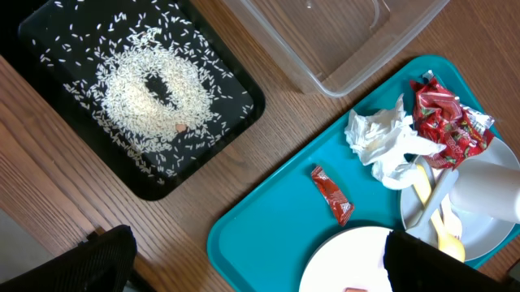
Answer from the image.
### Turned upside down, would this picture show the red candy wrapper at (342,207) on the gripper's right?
No.

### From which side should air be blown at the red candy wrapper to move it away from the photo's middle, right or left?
Left.

